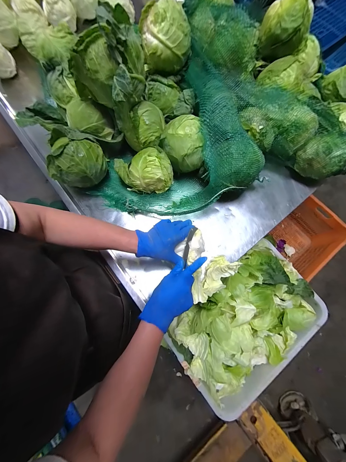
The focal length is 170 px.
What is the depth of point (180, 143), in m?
0.469
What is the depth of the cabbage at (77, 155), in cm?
50.9
